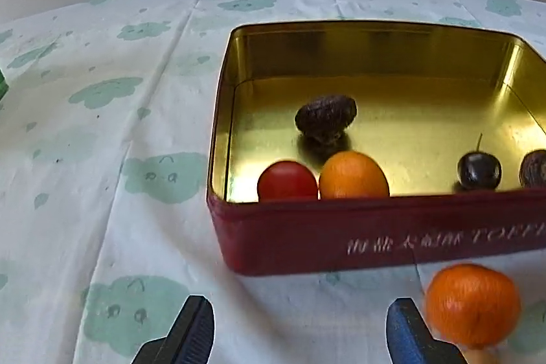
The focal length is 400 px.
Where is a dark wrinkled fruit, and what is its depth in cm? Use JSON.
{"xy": [325, 117], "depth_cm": 23.4}
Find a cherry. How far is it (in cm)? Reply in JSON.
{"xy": [479, 171], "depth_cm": 21.1}
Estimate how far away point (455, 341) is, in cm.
14.7
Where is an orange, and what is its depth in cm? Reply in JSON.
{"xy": [353, 175], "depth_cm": 19.2}
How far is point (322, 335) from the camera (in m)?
0.170
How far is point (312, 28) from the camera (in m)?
0.276
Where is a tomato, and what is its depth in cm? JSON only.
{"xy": [287, 181], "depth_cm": 19.8}
